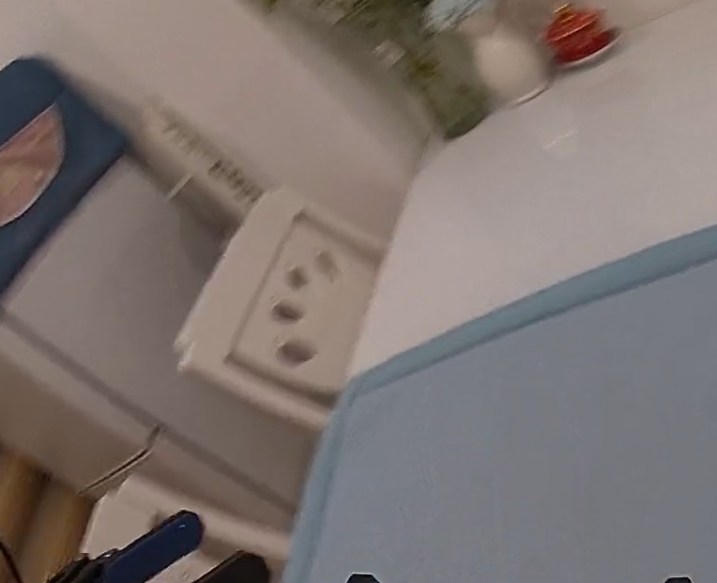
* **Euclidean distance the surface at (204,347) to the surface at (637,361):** 18.0 in
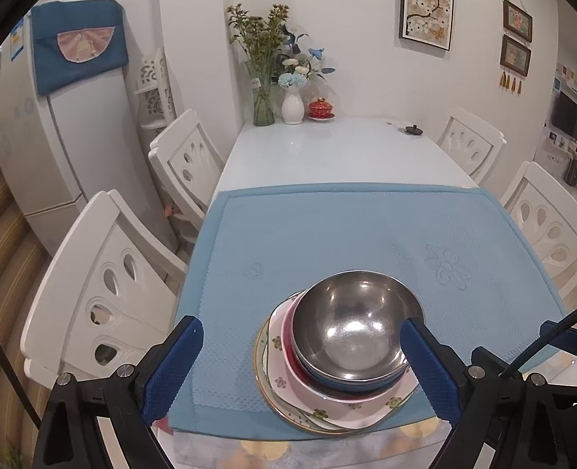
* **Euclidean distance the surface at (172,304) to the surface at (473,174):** 38.3 in
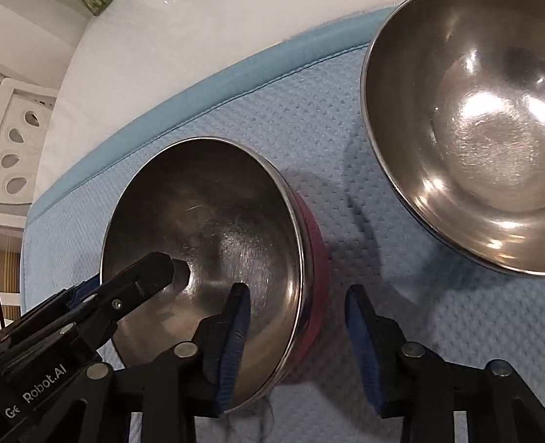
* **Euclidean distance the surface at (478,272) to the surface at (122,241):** 6.8 in
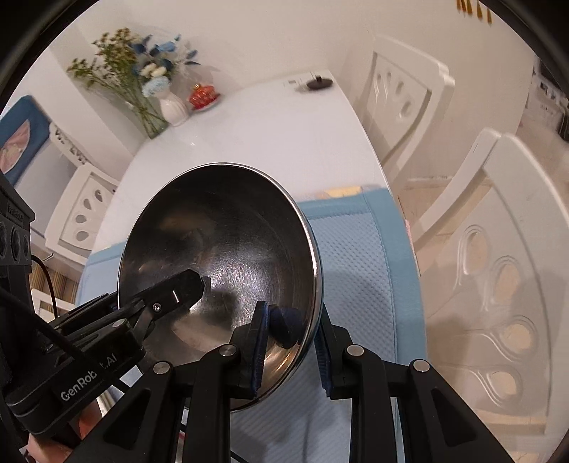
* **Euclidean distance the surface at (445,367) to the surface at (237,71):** 36.3 in
